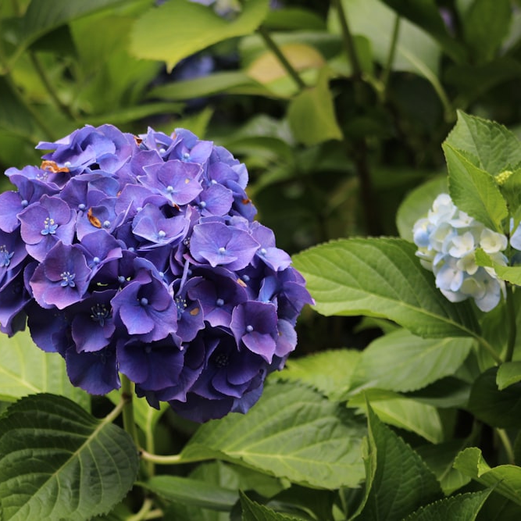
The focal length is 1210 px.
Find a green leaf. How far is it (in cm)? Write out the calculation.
Location: (382, 287)
Endpoints: (294, 255), (479, 326)
Span in pixels = sqrt((479 - 294)**2 + (326 - 255)**2) = 198 px
Real span ~ 11.1 cm
Depth = focal length * real span / span in pixels = 1210 * 11.1 / 198 = 67.8 cm
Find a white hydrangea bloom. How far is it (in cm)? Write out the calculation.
Location: (458, 253)
Endpoints: (431, 208), (495, 306)
Span in pixels = sqrt((495 - 431)**2 + (306 - 208)**2) = 117 px
Real span ~ 6.3 cm
Depth = focal length * real span / span in pixels = 1210 * 6.3 / 117 = 65.2 cm
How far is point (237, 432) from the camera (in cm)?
68.9
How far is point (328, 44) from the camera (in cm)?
95.0
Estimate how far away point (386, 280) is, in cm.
68.6
